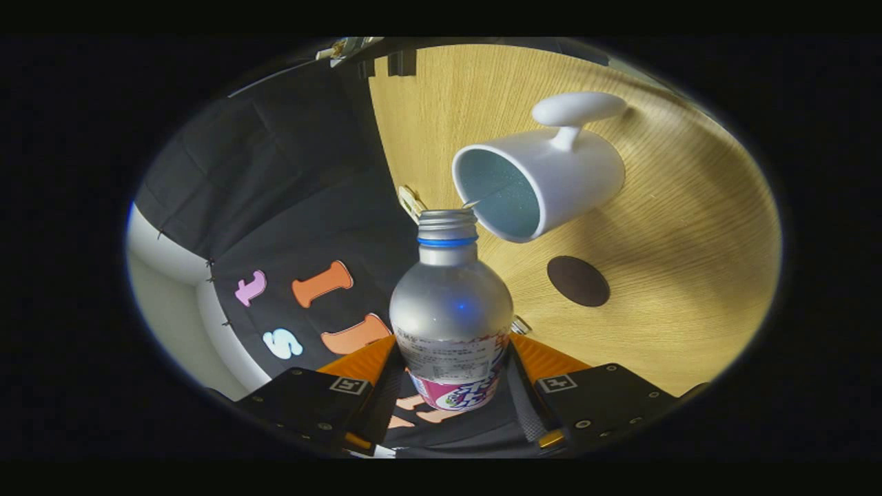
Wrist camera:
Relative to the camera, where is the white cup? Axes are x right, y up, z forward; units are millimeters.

(36, 36, 75)

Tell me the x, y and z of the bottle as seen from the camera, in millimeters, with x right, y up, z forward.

(2, -24, 88)

